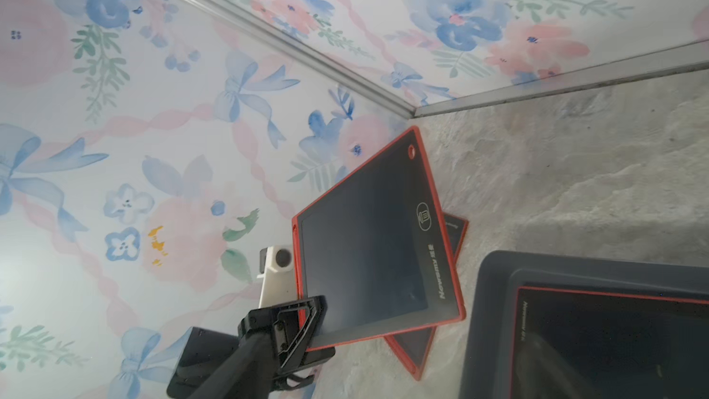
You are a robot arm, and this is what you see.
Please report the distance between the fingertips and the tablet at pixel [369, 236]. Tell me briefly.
About 20.9 cm.
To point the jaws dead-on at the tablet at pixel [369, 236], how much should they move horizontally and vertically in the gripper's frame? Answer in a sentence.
Move 3.0 cm to the left and 9.9 cm down.
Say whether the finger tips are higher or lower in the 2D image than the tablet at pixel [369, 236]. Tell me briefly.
The finger tips are lower in the 2D image.
